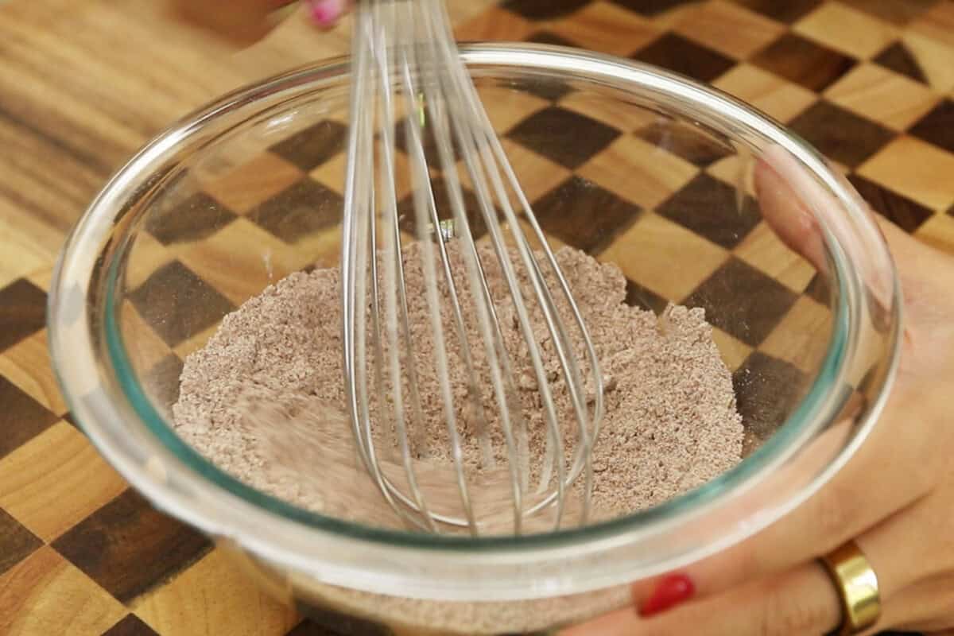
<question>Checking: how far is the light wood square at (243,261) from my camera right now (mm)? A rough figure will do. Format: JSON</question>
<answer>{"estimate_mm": 585}</answer>
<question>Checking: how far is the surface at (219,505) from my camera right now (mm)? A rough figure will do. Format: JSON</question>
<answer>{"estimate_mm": 450}</answer>
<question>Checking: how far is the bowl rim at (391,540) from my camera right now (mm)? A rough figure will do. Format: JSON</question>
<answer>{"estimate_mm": 440}</answer>
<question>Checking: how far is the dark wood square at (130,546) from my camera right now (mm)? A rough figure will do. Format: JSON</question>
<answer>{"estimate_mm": 539}</answer>
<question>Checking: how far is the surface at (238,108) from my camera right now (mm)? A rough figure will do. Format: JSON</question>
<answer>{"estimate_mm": 572}</answer>
